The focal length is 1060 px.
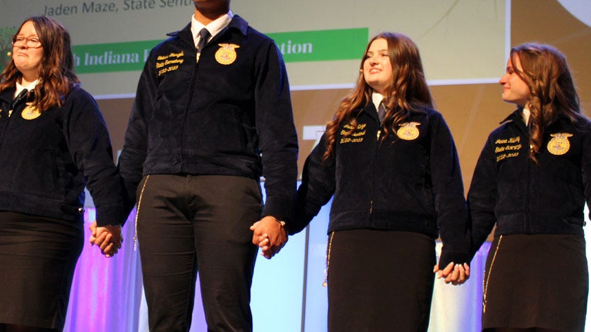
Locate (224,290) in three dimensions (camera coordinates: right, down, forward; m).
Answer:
(-0.18, 0.31, 2.63)

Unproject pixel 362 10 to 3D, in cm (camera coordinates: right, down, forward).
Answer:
(32, -76, 517)

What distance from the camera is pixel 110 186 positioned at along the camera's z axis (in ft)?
9.39

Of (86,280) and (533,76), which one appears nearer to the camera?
(533,76)

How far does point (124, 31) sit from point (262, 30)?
75 cm

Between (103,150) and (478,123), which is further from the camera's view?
(478,123)

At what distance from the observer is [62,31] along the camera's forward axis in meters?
3.08

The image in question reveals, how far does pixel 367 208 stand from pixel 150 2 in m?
2.88

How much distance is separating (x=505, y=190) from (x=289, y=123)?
0.70 meters

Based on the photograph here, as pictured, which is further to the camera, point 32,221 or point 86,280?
point 86,280

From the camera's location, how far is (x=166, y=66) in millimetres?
2908

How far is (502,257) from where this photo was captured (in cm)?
298

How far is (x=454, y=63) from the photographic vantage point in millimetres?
5032

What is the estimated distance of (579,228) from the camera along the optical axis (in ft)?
9.84

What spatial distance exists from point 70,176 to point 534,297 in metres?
1.31

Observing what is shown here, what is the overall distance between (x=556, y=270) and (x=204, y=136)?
102cm

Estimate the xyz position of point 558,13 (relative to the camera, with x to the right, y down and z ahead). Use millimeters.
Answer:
(1241, -722, 5092)

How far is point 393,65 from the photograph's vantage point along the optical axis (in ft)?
10.1

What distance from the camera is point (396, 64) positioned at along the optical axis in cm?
308

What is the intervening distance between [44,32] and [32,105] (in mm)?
224

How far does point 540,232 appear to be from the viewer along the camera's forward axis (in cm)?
295
